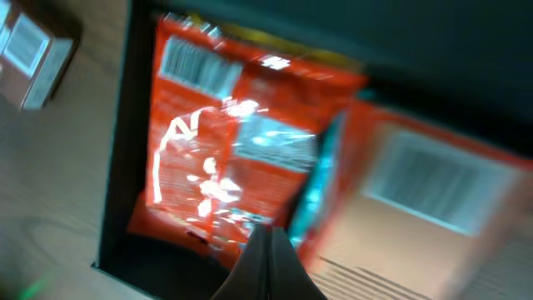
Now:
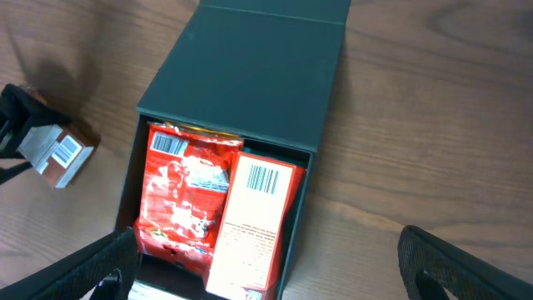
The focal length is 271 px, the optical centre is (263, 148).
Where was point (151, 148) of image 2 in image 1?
[162, 73]
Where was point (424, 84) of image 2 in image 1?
out of view
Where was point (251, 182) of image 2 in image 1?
[392, 187]
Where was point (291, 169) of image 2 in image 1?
[512, 174]
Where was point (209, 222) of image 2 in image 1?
[269, 219]
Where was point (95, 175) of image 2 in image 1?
[78, 101]
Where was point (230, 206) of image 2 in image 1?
[335, 228]
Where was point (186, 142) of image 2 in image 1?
[236, 68]
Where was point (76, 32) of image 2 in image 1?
out of view
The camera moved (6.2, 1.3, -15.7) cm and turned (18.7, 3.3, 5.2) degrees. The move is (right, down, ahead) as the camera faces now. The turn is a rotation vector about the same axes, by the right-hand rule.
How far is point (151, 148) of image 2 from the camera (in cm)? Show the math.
In image 1: (162, 73)
Lens distortion: small
Without the rotation = (162, 73) rotated by (-18.7, -3.3, -5.2) degrees = (145, 173)
Shift in y = 173 - 148 = 25 px
Pixels from centre = 173 - 148 = 25 px
Depth = (focal length * move down - pixels from centre * move ahead) / shift = (271 * 1.3 - 25 * (-15.7)) / 25 = (352.3 - (-392.5)) / 25 = 744.8 / 25 = 29.8 cm
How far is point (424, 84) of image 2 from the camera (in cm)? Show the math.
In image 1: out of view, so can't triangulate
Estimated depth ≈ 31.9 cm
